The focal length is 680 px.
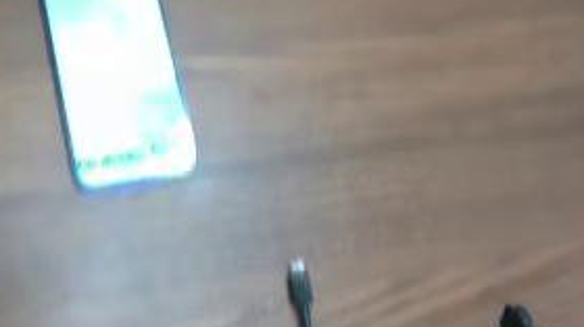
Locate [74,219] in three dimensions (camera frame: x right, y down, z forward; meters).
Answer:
(-0.129, 0.034, 0.390)

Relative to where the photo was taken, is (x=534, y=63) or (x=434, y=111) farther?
(x=534, y=63)

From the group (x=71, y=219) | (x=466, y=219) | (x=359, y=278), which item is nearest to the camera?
(x=71, y=219)

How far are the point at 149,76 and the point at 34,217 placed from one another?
11.1 cm

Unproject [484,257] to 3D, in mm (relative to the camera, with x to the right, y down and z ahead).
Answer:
(124, 61, 483)

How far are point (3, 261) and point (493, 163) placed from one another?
0.33 m

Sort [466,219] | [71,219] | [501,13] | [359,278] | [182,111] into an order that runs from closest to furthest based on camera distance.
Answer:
[71,219] < [182,111] < [359,278] < [466,219] < [501,13]

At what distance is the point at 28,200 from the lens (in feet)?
1.25

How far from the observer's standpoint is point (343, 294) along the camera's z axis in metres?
0.44

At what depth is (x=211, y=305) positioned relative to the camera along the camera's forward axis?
41.1 centimetres

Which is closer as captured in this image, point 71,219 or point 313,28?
point 71,219

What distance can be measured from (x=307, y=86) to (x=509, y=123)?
0.15m

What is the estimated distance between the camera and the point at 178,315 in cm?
40.2

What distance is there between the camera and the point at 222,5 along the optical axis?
44.9 cm

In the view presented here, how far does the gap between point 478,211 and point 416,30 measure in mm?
132

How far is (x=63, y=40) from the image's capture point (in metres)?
0.40

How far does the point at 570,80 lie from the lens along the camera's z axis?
53.7cm

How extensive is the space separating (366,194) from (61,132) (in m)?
0.20

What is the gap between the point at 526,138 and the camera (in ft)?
1.68

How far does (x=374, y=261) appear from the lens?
45.4 centimetres

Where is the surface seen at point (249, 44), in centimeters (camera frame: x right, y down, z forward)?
(-2.9, -7.9, 45.1)

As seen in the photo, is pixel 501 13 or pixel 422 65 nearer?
pixel 422 65

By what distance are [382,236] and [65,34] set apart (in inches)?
9.46
